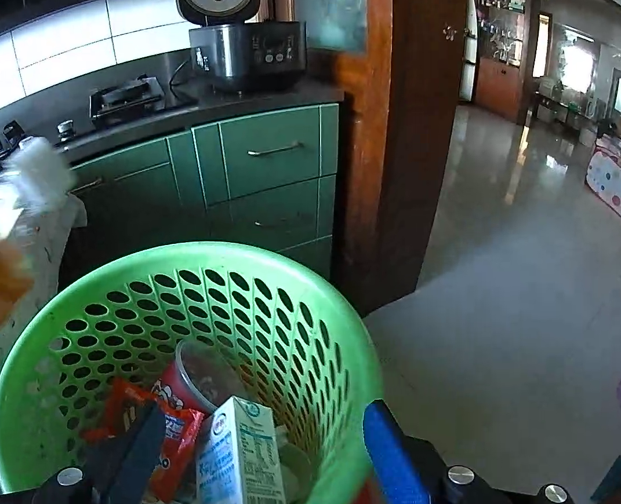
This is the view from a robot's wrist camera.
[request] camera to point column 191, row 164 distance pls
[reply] about 77.3 cm
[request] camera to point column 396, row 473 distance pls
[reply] about 7.9 cm
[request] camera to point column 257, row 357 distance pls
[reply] about 34.0 cm
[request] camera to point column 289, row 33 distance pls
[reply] about 76.3 cm
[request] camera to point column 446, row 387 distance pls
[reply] about 102.8 cm
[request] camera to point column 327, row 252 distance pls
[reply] about 116.4 cm
